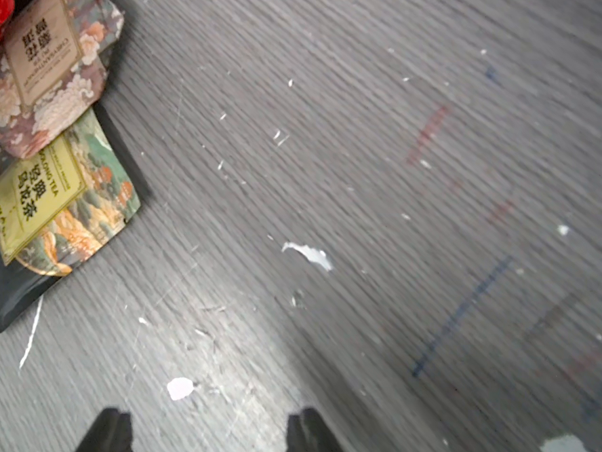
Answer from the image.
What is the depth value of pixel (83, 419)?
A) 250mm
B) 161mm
B

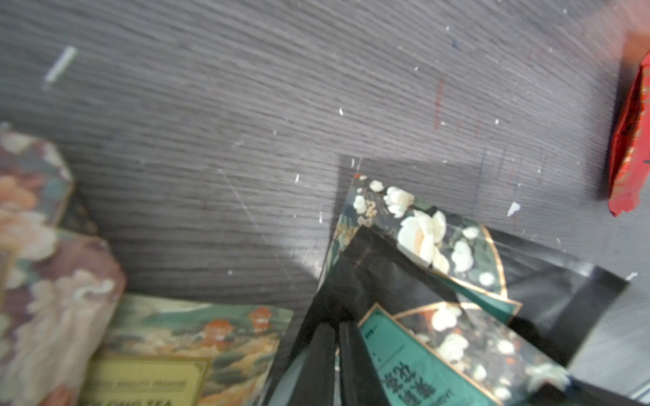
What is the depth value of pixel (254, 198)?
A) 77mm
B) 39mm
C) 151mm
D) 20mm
A

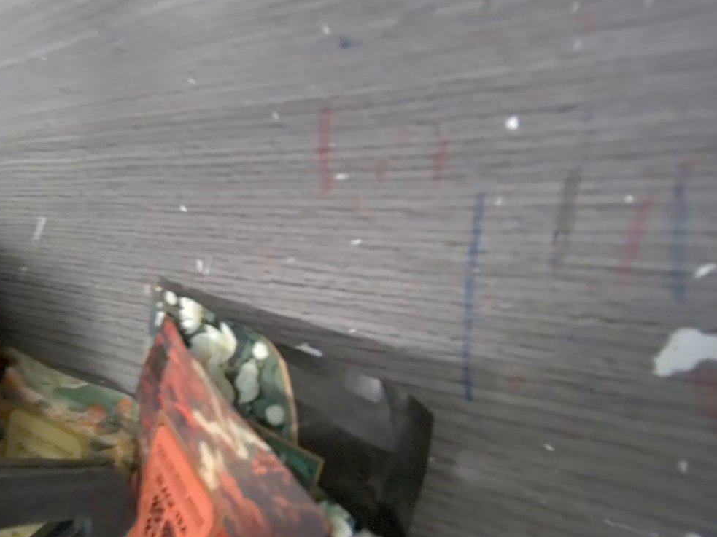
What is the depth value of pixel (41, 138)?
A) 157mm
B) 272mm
A

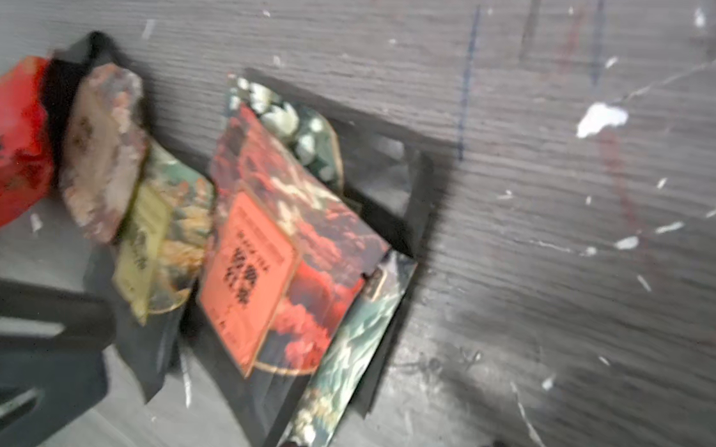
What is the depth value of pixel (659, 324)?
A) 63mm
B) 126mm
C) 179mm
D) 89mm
D

